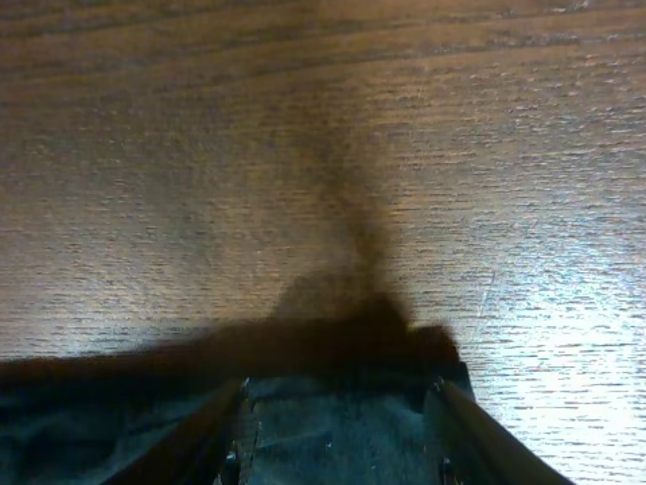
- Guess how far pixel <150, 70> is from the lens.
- 100 mm.
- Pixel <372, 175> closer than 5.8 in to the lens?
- yep
